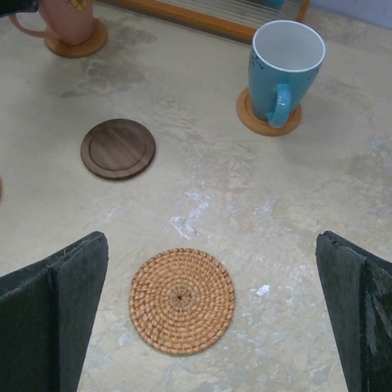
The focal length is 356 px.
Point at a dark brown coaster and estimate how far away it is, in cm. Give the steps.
Location: (118, 149)
Edge pixels: (80, 149), (155, 149)
Size in the image = 155 - 80 = 75 px
Real size ≈ 9.1 cm
Distance = focal length · real size / size in the image = 356 · 9.1 / 75 = 43.2 cm
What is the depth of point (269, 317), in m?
0.362
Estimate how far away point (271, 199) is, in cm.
42.4
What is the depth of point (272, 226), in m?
0.408
